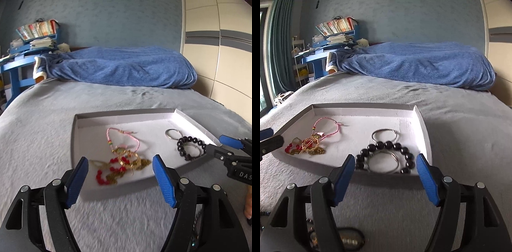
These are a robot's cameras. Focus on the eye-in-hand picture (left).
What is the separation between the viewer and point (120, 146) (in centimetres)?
22.5

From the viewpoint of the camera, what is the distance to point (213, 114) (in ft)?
1.618

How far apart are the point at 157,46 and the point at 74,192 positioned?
1436mm

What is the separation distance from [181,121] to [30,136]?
1.318 feet

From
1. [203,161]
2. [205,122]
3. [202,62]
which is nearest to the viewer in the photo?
[203,161]

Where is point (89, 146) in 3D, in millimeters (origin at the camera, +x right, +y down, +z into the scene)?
(-70, 39, 217)

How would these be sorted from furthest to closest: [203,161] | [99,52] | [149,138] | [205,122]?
[99,52] → [205,122] → [149,138] → [203,161]

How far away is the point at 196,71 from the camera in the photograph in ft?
4.718

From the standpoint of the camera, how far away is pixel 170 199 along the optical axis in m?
0.065

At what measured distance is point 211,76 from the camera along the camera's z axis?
1177mm

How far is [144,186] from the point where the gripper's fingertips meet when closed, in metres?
0.052

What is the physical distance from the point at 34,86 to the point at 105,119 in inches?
21.16

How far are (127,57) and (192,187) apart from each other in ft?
3.549

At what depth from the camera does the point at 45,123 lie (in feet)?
0.878

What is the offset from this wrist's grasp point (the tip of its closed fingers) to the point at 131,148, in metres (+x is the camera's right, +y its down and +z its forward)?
(0.017, 0.006, 0.097)

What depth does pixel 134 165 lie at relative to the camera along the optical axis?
0.185m

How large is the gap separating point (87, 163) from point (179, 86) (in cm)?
102.5

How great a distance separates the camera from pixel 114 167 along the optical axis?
177 millimetres

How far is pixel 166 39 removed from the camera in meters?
1.484

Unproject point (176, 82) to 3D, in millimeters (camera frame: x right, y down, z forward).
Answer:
(413, -351, 869)

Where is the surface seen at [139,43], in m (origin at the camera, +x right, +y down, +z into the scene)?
(0.210, -1.203, 1.452)

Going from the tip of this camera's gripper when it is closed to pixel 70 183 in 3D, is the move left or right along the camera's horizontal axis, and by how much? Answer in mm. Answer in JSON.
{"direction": "left", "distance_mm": 33}

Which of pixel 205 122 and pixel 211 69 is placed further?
pixel 211 69

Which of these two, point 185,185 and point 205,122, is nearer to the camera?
point 185,185

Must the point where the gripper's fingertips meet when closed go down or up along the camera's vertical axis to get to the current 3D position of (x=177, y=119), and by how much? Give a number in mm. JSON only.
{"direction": "up", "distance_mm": 58}

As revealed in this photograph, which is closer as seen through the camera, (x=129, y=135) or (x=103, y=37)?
(x=129, y=135)

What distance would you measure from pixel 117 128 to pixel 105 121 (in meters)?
0.033
